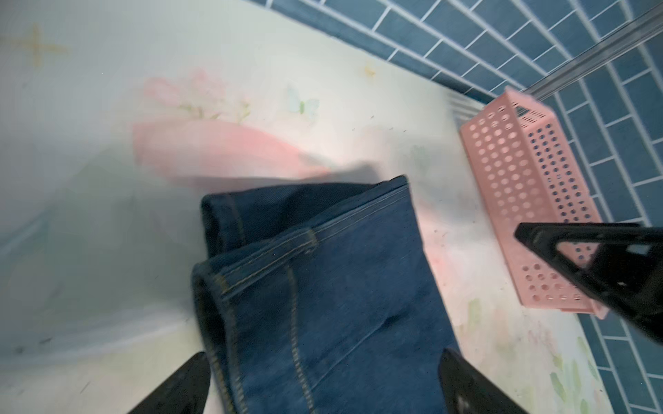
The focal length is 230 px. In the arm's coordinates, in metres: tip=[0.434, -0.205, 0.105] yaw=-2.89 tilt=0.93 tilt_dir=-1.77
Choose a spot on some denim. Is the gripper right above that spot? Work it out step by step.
Denim: pixel (325, 326)
Going straight down, the gripper lands at: (274, 345)
Error right in the picture ~ 0.037 m
Error up in the picture ~ 0.008 m
Picture right, in the arm's axes = (cos(yaw), sin(yaw)) = (cos(-2.89), sin(-2.89)) = (-0.969, -0.249)
Picture up, in the arm's axes = (-sin(yaw), cos(yaw)) = (0.249, -0.969)
Move = error right * picture right + error up * picture up = 0.037 * (-0.969, -0.249) + 0.008 * (0.249, -0.969) = (-0.034, -0.017) m
Goal = tip + move = (0.434, -0.205) + (-0.034, -0.017) = (0.400, -0.222) m
Length of the move = sqrt((-0.034)**2 + (-0.017)**2) = 0.038 m
Lined up (within 0.02 m)? 0.038 >= 0.02, so no
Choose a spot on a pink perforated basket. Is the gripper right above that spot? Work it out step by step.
Pink perforated basket: pixel (530, 181)
Going straight down, the gripper lands at: (274, 345)
Error right in the picture ~ 0.378 m
Error up in the picture ~ 0.190 m
Picture right, in the arm's axes = (cos(yaw), sin(yaw)) = (cos(-2.89), sin(-2.89)) = (-0.969, -0.249)
Picture up, in the arm's axes = (-sin(yaw), cos(yaw)) = (0.249, -0.969)
Move = error right * picture right + error up * picture up = 0.378 * (-0.969, -0.249) + 0.190 * (0.249, -0.969) = (-0.319, -0.278) m
Goal = tip + move = (0.434, -0.205) + (-0.319, -0.278) = (0.115, -0.483) m
Length of the move = sqrt((-0.319)**2 + (-0.278)**2) = 0.423 m
Lined up (within 0.02 m)? 0.423 >= 0.02, so no
